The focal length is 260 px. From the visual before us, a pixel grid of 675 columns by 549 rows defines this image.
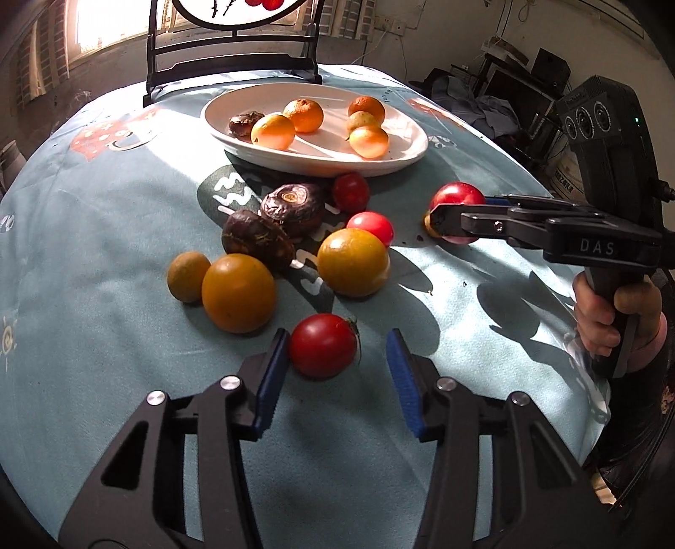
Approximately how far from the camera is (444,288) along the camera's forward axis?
6.71 inches

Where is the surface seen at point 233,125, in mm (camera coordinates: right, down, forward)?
(-105, -143, 217)

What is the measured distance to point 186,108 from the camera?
0.919 ft

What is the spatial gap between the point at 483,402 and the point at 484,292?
128mm

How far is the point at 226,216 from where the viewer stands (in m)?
0.170

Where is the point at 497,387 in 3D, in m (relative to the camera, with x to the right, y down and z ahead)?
(0.101, 0.075, 0.128)

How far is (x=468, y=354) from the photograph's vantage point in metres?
0.139

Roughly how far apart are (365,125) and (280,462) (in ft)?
0.948

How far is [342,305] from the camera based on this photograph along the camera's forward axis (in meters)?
0.146

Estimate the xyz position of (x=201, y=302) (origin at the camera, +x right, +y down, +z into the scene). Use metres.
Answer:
(-0.077, 0.019, 0.131)

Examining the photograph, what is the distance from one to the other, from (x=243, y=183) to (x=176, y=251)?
3.17 inches

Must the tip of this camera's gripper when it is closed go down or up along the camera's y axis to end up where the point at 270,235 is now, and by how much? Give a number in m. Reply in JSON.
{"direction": "up", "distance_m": 0.051}

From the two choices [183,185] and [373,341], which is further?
[183,185]

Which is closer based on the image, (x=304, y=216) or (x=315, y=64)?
(x=304, y=216)

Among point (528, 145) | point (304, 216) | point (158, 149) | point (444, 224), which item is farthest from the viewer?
point (528, 145)

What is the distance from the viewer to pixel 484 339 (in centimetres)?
14.8

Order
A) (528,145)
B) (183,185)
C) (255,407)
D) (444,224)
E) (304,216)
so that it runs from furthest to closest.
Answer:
(528,145)
(183,185)
(304,216)
(444,224)
(255,407)

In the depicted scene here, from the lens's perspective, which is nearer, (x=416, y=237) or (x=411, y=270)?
(x=411, y=270)

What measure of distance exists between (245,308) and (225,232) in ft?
0.146

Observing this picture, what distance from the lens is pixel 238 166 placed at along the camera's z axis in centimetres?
20.8

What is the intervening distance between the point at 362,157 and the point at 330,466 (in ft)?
0.834

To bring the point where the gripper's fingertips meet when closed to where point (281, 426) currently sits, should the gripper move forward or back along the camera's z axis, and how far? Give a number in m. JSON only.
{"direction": "back", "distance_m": 0.030}

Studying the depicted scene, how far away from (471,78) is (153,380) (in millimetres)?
1780

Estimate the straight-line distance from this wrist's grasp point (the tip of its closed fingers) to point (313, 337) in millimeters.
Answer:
25

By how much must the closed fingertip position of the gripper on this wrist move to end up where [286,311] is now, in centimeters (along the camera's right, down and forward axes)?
(-2.7, -1.1, 0.8)

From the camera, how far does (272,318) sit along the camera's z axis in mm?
134

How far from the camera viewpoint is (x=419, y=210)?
0.722ft
